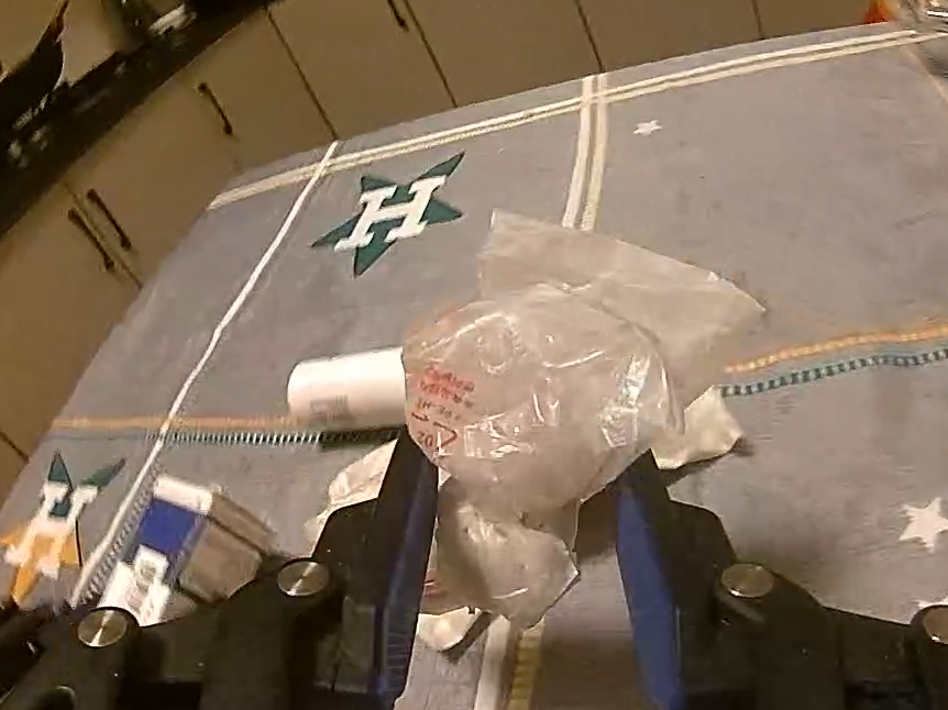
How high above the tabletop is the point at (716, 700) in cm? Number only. 10.4
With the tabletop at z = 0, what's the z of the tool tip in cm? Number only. 7.9
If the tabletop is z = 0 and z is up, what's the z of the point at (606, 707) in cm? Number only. 0.0
